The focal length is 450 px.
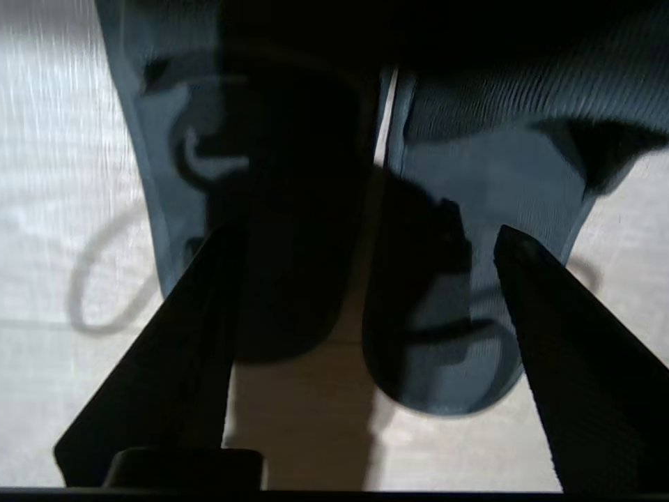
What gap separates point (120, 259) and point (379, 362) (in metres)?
0.120

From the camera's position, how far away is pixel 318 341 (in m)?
0.211

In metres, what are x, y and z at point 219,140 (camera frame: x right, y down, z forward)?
(-0.041, -0.040, 0.163)

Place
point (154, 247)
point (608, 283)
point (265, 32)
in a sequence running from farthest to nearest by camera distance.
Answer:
point (608, 283) → point (154, 247) → point (265, 32)

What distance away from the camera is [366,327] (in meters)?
0.208

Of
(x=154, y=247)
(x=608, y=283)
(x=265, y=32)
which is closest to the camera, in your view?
(x=265, y=32)

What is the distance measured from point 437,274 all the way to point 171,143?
0.378 feet

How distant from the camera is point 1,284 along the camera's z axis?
18.4 cm

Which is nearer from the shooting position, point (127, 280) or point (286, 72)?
point (286, 72)

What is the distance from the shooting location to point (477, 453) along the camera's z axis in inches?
10.22

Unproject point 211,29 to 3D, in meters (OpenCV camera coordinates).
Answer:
(-0.039, -0.071, 0.144)

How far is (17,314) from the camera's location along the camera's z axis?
0.190 meters

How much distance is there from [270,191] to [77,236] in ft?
0.259

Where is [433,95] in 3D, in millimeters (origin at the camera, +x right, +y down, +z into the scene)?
(32, -51, 148)

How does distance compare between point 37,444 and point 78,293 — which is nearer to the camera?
point 78,293

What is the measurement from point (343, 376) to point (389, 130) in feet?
0.402

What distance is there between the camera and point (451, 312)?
0.191 meters

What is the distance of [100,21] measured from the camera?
0.482 feet

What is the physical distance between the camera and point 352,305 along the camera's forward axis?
0.208 metres

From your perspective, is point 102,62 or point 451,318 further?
point 451,318

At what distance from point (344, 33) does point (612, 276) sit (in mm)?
168

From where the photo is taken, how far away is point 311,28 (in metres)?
0.148

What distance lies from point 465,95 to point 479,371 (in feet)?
0.398
